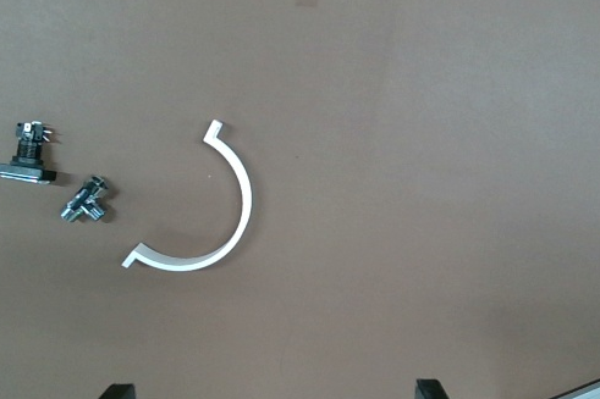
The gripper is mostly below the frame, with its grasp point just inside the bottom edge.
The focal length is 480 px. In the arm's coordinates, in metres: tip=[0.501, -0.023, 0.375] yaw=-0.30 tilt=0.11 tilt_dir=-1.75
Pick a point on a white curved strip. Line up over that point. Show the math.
White curved strip: pixel (146, 254)
Where the gripper would land: (294, 201)
Offset right in the picture ≈ -0.170 m
Offset up in the picture ≈ -0.057 m
Picture right, in the arm's axes = (cos(yaw), sin(yaw)) = (cos(-0.30), sin(-0.30)) = (0.955, -0.296)
Picture up, in the arm's axes = (-sin(yaw), cos(yaw)) = (0.296, 0.955)
Move = offset right × picture right + offset up × picture up = -0.170 × (0.955, -0.296) + (-0.057) × (0.296, 0.955) = (-0.179, -0.004) m
Goal = tip + move = (0.501, -0.023) + (-0.179, -0.004) = (0.322, -0.027) m
Distance to move = √((-0.179)² + (-0.004)²) = 0.179 m
Already lined up (within 0.02 m)? 0.179 ≥ 0.02, so no
